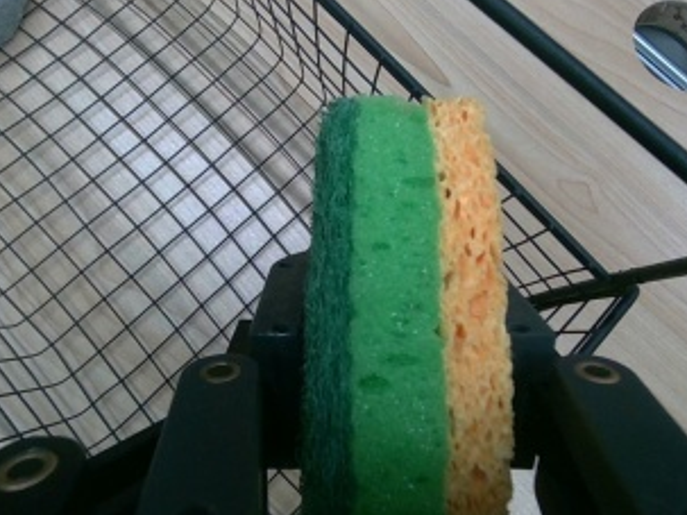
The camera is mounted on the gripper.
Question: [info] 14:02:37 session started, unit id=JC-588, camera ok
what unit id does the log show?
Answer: JC-588

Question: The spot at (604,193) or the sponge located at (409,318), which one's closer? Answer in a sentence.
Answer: The sponge located at (409,318) is closest.

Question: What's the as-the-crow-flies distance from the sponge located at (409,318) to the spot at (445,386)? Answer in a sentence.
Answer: My estimate is 0.4 in.

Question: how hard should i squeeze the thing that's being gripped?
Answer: gently, it's soft and squishy

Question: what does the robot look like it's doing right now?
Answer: moving a sponge at a wire basket

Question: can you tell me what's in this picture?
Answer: a gripper is holding a layered green and orange sponge over a black wire basket on a light wood-look surface.

